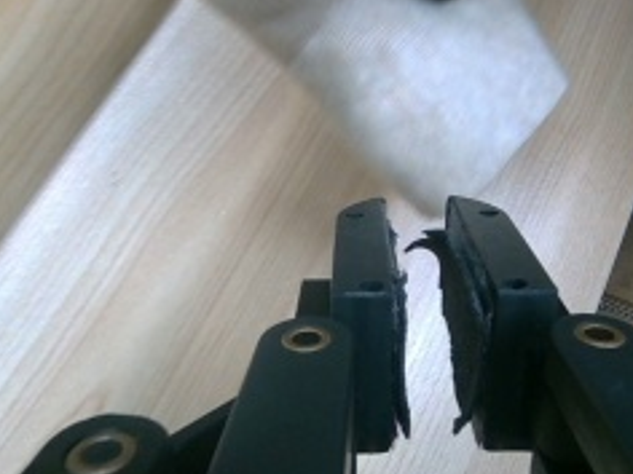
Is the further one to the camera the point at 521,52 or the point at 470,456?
the point at 470,456

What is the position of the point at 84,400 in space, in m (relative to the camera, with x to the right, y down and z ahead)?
(-0.061, 0.043, 0.158)

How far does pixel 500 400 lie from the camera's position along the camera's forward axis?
0.068m

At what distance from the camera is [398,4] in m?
0.115

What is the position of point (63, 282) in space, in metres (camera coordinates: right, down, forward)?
(-0.069, 0.013, 0.165)

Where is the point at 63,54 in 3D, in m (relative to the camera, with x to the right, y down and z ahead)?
(-0.075, -0.054, 0.181)

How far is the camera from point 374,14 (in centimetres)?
11.3

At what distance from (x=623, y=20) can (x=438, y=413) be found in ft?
0.553

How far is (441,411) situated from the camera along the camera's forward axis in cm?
17.1

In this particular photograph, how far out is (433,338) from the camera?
175mm

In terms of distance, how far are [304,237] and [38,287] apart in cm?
7.4

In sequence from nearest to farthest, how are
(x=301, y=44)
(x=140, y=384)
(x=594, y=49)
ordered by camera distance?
1. (x=301, y=44)
2. (x=140, y=384)
3. (x=594, y=49)

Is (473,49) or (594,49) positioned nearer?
(473,49)

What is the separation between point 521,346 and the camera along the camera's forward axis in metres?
0.066

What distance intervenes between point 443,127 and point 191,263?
0.086 meters

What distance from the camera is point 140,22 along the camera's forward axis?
0.616ft

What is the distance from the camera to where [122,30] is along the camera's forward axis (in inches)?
7.32

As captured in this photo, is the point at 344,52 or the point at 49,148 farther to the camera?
the point at 49,148

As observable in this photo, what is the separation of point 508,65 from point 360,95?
37mm

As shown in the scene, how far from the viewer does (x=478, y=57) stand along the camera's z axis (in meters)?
0.123

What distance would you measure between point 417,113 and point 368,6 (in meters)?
0.023

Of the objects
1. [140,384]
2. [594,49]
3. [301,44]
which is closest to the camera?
[301,44]

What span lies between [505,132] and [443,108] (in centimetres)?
1.7
